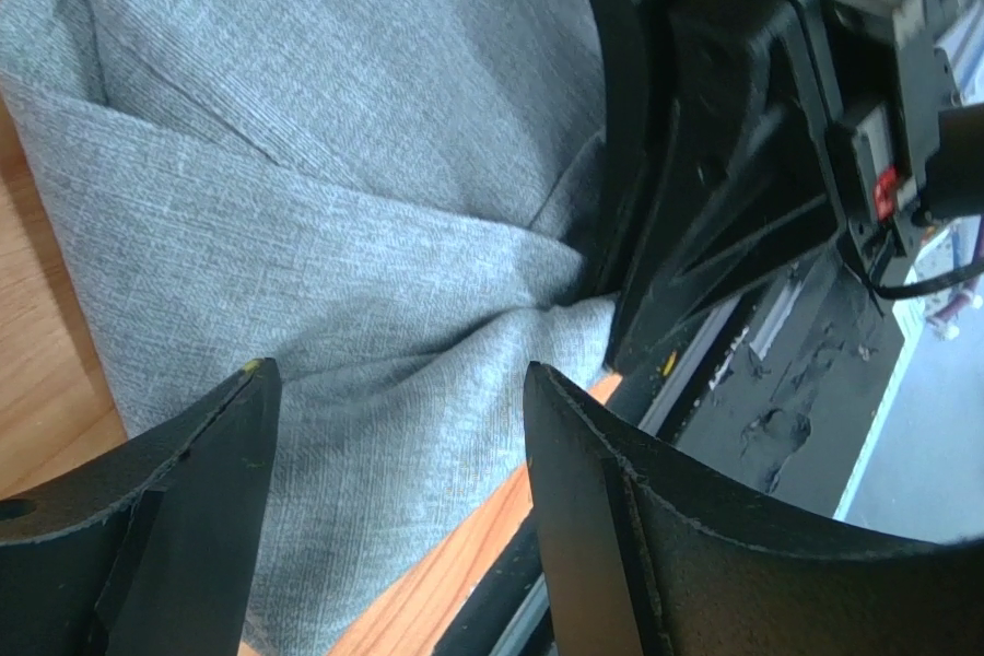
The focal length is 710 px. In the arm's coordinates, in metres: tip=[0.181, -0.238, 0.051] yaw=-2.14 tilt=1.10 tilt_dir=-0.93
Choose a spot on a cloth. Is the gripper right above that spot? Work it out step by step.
Cloth: pixel (299, 71)
Going straight down, the gripper lands at: (311, 381)
Error right in the image ≈ -0.006 m
Error up in the image ≈ 0.082 m
Image right, in the arm's axes = (cos(yaw), sin(yaw)) = (cos(-2.14), sin(-2.14)) = (-0.539, -0.842)
Image up, in the arm's axes = (-sin(yaw), cos(yaw)) = (0.842, -0.539)
Move = error right * image right + error up * image up = -0.006 * (-0.539, -0.842) + 0.082 * (0.842, -0.539) = (0.072, -0.039) m
New position = tip + move = (0.181, -0.238) + (0.072, -0.039) = (0.253, -0.277) m
Length of the move = sqrt(0.072^2 + (-0.039)^2) = 0.082 m
Lined up (within 0.02 m)? 0.082 >= 0.02, so no
